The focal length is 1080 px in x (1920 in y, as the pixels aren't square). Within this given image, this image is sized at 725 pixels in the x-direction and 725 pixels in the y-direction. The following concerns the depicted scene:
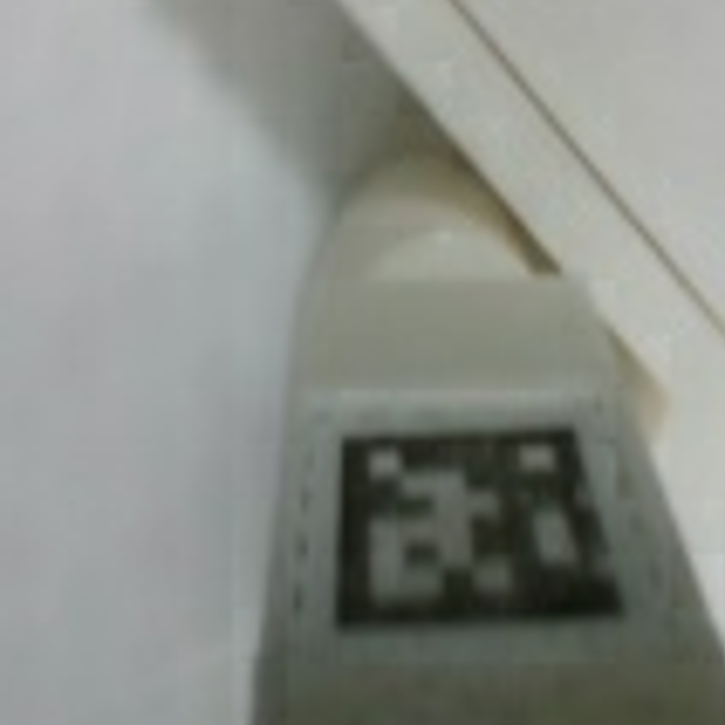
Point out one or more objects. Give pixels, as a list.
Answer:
- leg [468,653]

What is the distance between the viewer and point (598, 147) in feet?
0.386

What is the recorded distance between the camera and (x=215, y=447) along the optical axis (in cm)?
14.6

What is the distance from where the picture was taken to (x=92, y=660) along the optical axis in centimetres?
15.0

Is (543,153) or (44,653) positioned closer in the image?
(543,153)

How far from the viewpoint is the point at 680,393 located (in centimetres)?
12.2

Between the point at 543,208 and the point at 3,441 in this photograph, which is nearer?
the point at 543,208

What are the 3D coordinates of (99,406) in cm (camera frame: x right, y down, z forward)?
(-3.5, 0.3, 14.5)

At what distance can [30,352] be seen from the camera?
143mm

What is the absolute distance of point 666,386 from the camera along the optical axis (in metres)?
0.121

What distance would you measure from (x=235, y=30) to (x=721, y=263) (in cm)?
6.2

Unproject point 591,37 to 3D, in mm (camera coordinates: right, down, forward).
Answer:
(25, -20, 116)

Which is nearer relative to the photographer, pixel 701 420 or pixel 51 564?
pixel 701 420

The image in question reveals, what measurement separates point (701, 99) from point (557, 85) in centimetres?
1.6

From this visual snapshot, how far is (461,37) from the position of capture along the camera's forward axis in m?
0.114

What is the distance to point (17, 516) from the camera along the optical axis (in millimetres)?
147

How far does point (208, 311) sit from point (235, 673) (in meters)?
0.030

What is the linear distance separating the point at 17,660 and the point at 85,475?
0.71 inches
